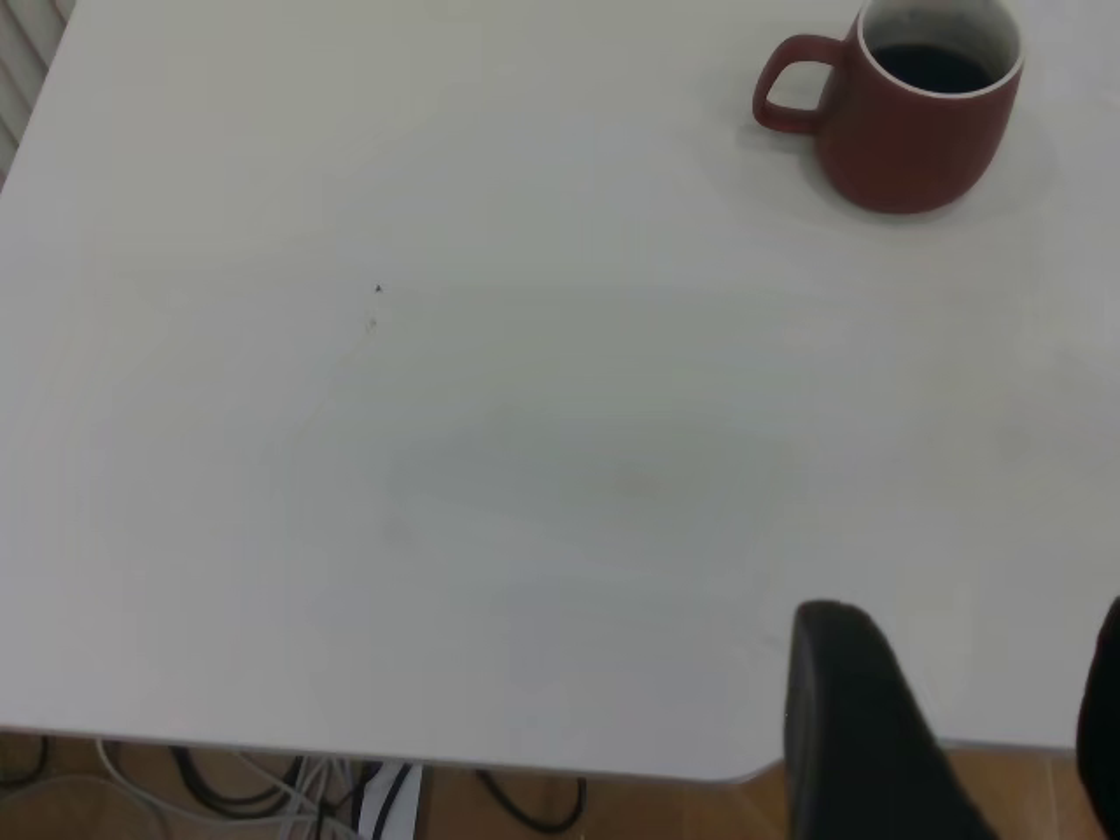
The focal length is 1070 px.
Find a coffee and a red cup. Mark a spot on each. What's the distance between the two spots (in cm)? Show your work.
Coffee: pixel (931, 67), depth ≈ 57.9 cm
Red cup: pixel (910, 107), depth ≈ 52.7 cm
Gap across the image ≈ 4.6 cm
Depth gap = 57.9 - 52.7 = 5.2 cm
Straight-line distance = sqrt(gap across the image^2 + depth gap^2) = sqrt(4.6^2 + 5.2^2) = 6.9 cm
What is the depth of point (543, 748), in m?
0.47
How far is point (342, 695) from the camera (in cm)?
48.1
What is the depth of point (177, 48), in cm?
66.6
